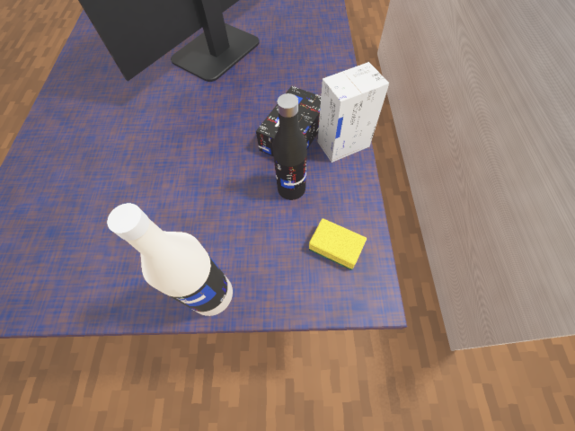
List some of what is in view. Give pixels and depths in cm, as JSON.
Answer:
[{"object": "box", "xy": [350, 109], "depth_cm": 54.1}, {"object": "monitor", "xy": [164, 29], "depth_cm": 69.3}, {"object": "bottle", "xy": [173, 261], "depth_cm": 33.3}]

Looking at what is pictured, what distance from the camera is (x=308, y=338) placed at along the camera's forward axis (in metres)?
1.056

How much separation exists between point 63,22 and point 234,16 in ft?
6.175

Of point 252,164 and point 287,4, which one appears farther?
point 287,4

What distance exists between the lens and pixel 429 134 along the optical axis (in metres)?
1.132

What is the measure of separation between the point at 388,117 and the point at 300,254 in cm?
122.8

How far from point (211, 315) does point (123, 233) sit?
0.987 ft

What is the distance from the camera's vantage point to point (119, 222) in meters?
0.267

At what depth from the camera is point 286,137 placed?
47.3 centimetres

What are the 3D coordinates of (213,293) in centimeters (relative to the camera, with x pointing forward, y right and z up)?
(43.8, -10.9, -11.4)

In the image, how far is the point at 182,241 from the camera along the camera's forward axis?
0.349m

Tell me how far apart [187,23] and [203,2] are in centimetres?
6.3

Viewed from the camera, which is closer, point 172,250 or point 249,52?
point 172,250

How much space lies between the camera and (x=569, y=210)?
22.25 inches

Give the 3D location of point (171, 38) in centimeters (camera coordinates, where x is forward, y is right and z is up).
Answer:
(71.7, -28.0, 42.7)

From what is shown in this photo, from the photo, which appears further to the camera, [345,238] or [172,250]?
[345,238]

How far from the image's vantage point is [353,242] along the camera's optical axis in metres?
0.535

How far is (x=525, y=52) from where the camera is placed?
25.91 inches
